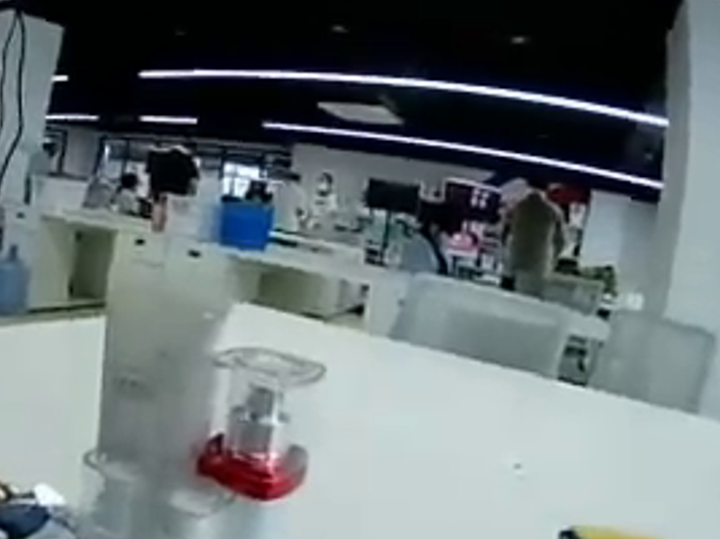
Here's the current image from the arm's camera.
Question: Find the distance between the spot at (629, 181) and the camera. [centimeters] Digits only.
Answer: 507.9

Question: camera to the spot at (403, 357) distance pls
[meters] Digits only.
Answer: 1.082

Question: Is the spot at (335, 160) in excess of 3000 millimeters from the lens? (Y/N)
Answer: Y.

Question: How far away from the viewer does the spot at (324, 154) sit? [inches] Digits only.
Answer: 213.5

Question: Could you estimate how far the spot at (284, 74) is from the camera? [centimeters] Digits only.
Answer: 505.3

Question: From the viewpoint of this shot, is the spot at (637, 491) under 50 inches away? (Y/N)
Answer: Y.

